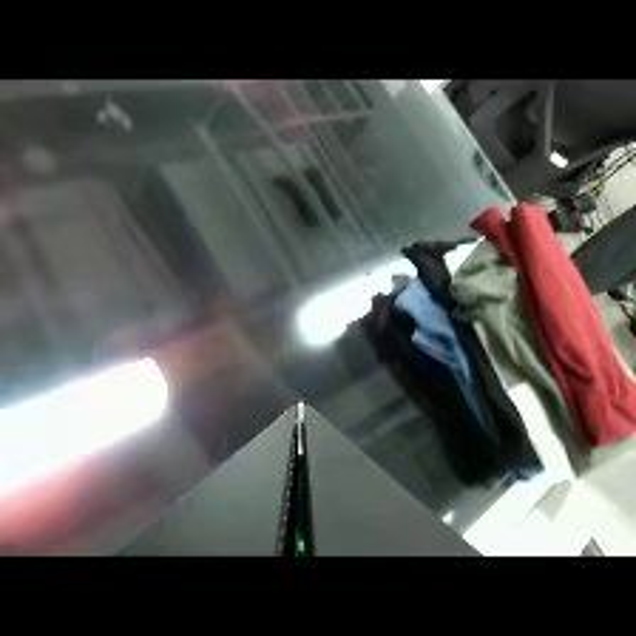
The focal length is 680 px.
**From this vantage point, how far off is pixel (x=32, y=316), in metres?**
0.601

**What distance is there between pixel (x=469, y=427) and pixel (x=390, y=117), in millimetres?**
529

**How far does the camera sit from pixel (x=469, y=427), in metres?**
0.875

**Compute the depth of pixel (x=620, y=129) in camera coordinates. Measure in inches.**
78.8

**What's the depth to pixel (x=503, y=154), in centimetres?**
202.6

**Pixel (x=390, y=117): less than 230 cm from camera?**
yep

